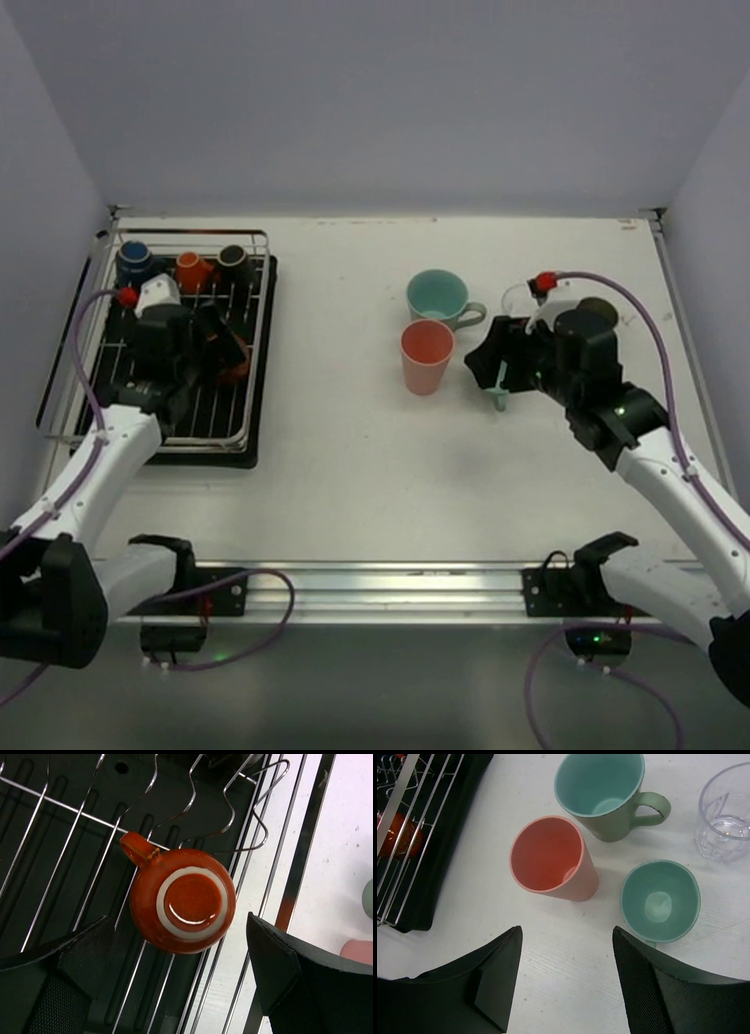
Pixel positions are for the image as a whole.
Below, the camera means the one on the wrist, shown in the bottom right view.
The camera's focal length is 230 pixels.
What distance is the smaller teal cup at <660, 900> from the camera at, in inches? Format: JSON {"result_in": 12.2}
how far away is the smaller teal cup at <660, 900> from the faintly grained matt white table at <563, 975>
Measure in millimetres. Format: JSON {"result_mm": 176}
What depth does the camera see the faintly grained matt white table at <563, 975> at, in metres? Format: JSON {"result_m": 0.341}
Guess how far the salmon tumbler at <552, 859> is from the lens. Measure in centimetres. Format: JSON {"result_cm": 31.9}
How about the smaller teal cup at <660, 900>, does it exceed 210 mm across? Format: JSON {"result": false}
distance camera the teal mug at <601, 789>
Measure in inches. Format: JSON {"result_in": 13.2}
